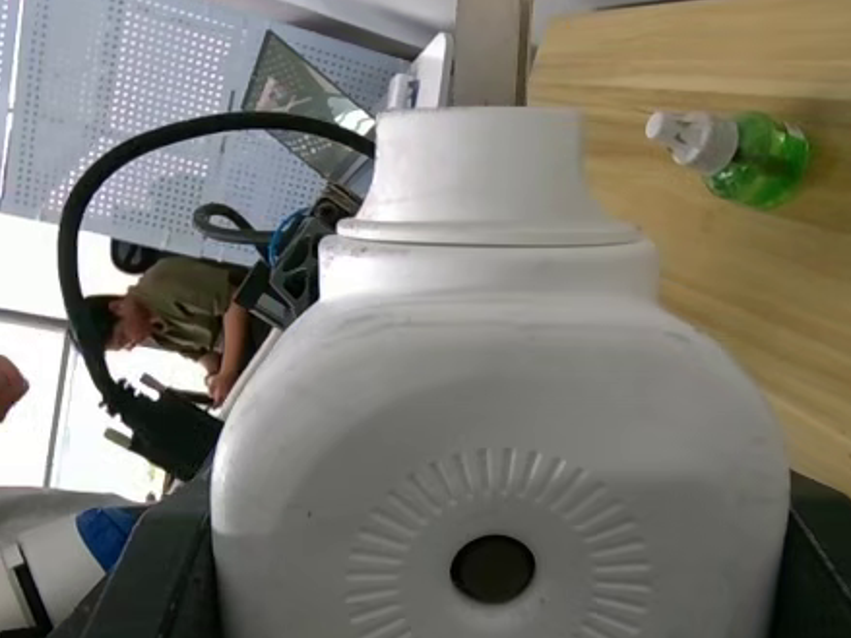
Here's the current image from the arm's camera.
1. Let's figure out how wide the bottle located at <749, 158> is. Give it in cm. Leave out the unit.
3.6
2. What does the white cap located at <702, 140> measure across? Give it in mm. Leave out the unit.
23
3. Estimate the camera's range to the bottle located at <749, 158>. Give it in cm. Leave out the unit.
35.9
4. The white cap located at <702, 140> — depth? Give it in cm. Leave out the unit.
35.1
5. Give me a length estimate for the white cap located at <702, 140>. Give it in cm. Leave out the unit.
4.4
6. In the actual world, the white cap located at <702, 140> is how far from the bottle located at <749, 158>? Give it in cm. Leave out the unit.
2.8
